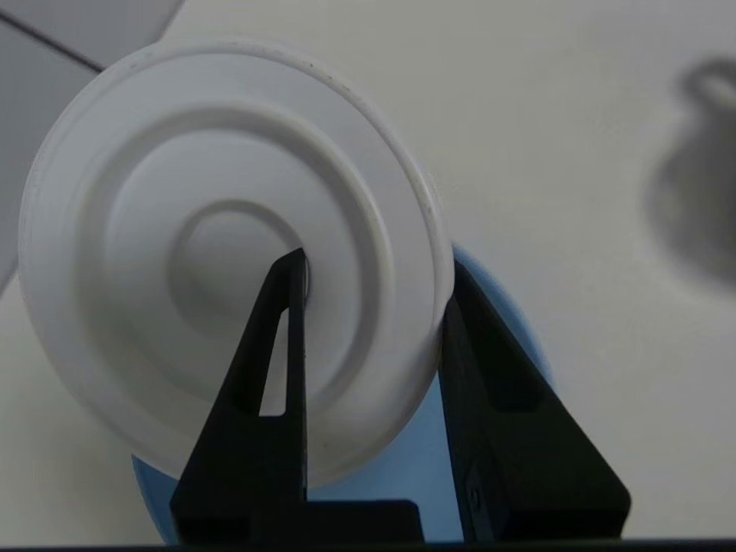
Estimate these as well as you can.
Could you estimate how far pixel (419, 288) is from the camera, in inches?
5.7 inches
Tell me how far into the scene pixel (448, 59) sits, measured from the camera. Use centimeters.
23.5 centimeters
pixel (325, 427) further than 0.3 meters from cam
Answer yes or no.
no
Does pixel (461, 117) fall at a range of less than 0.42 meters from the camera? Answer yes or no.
yes
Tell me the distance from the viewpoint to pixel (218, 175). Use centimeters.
15.5 centimeters
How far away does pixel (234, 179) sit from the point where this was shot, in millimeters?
155 millimeters
